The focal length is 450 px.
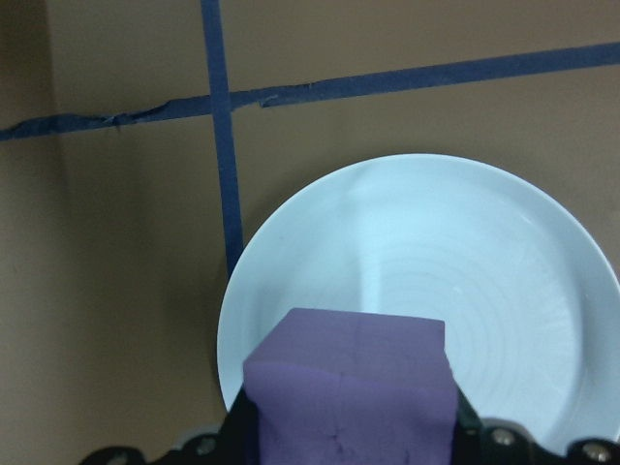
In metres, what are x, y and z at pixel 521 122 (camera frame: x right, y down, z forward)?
(0.100, -0.052, 0.215)

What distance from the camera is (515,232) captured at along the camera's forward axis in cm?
21.2

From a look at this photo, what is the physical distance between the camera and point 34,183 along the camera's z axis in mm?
257

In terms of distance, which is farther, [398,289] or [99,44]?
[99,44]

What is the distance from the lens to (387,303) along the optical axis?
225 mm

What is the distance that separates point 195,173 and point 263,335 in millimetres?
93

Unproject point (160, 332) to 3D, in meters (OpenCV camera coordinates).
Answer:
(-0.085, 0.056, 0.249)

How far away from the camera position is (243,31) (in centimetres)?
23.3

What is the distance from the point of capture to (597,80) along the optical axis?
0.209 metres

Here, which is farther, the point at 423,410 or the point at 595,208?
the point at 595,208

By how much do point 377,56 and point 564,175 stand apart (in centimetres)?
10.7

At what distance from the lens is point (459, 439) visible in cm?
12.0

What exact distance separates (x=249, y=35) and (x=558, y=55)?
0.152 meters

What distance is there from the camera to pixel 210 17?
0.235 meters

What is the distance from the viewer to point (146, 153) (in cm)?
24.5

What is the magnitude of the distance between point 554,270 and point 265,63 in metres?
0.175
